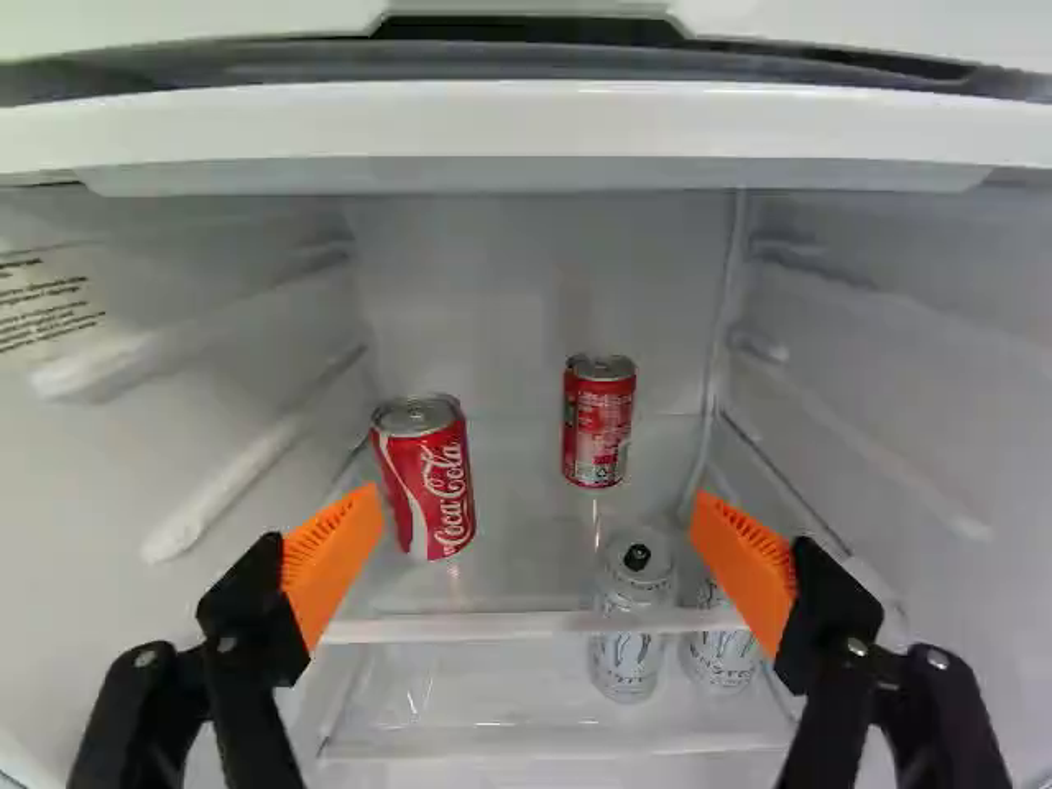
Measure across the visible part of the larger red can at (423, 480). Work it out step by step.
True size ~ 11.2 cm
Edges: (414, 398), (432, 560)
Size in pixels = sqrt((432 - 414)**2 + (560 - 398)**2) = 163 px
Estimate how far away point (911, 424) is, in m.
0.223
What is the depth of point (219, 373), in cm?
21.4
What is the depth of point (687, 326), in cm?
41.6
